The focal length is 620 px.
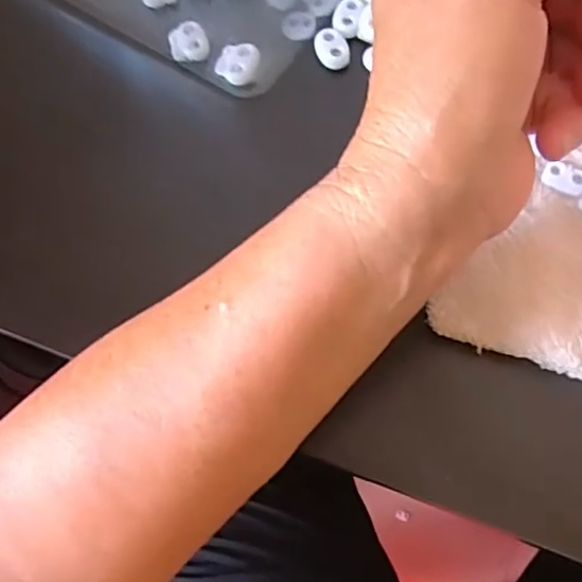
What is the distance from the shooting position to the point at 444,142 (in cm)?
17.6

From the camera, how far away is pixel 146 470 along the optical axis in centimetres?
20.1

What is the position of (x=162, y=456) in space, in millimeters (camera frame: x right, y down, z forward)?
(-41, 53, 200)

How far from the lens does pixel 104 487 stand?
20.2cm

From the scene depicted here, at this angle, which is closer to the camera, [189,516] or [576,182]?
[189,516]

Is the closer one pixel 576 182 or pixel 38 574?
pixel 38 574

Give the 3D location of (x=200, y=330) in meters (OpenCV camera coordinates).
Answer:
(-0.029, 0.013, 0.201)

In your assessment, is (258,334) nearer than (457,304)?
Yes

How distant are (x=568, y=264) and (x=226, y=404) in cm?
15.3

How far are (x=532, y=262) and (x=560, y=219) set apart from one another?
0.084ft

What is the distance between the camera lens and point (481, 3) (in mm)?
173

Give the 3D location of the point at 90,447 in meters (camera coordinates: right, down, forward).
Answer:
(-0.066, 0.051, 0.204)

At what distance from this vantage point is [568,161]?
0.272 meters

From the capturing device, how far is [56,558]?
0.205 meters

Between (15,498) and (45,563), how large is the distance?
0.024m

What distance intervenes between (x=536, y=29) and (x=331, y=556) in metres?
0.370

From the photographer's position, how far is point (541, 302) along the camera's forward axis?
246mm

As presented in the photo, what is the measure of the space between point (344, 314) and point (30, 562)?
13.3 cm

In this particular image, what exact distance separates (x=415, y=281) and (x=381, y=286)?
1.1cm

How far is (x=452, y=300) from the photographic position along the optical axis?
9.87 inches

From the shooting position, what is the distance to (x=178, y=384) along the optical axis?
0.200 meters
